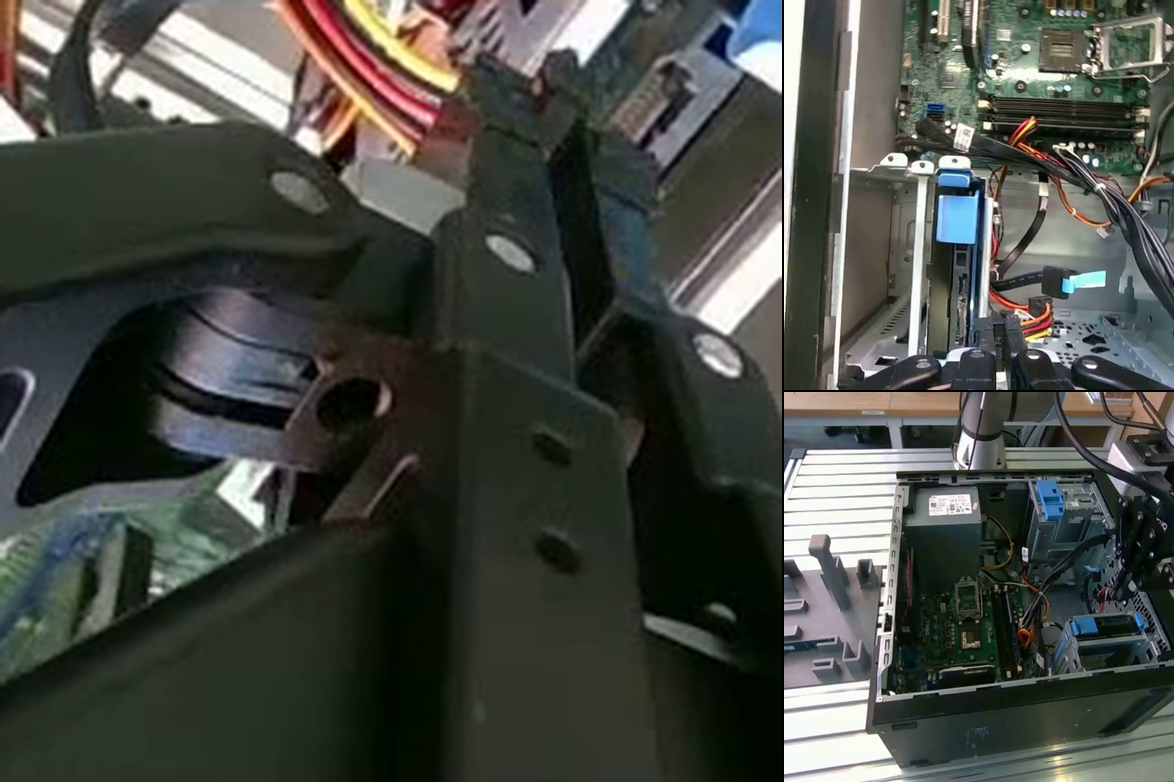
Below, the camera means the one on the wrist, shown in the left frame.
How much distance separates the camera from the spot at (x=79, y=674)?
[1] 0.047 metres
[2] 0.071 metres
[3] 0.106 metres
2
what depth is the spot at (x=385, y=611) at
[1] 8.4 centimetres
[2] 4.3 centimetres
1
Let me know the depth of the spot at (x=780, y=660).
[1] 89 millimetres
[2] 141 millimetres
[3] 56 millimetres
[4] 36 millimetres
1
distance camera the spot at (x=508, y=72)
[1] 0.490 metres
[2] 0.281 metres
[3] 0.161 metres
3
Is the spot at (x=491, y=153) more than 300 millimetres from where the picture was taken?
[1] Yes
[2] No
2
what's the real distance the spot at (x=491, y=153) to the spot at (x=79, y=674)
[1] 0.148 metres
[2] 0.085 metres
2
